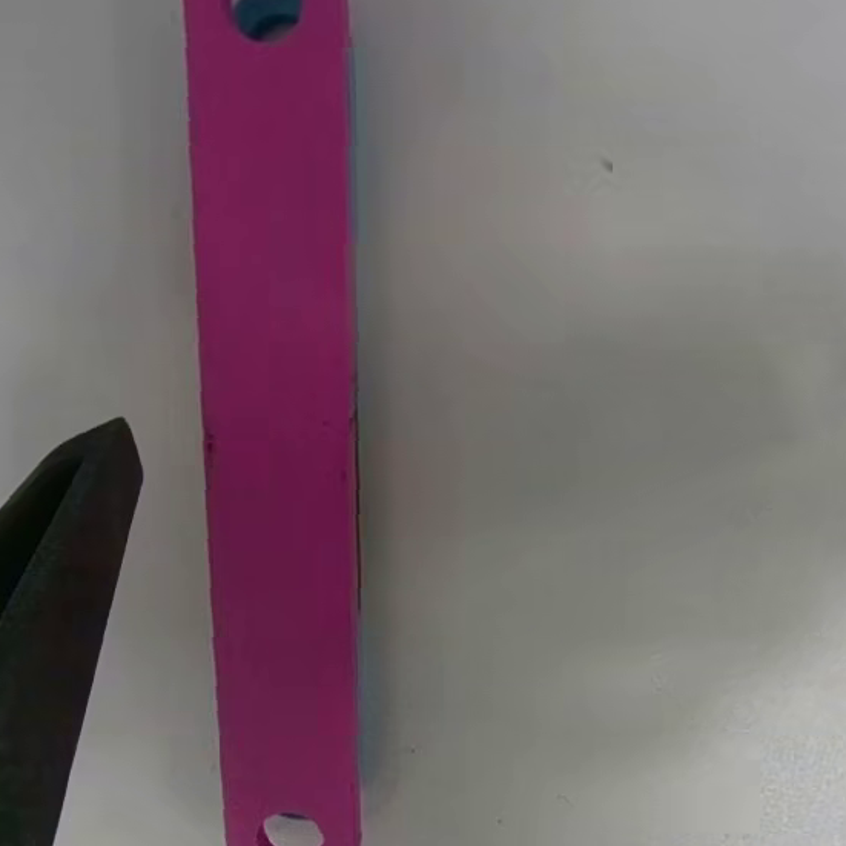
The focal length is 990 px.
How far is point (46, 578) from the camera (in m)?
0.091
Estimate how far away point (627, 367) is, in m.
0.141
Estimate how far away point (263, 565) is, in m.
0.129
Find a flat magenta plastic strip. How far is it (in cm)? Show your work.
Location: (280, 456)
Opposite edges: (203, 423), (355, 417)
Size in pixels = sqrt((355 - 203)^2 + (423 - 417)^2) = 152 px
Physical size ≈ 1.9 cm
Distance from the camera = focal length * physical size / size in pixels = 990 * 1.9 / 152 = 12.4 cm
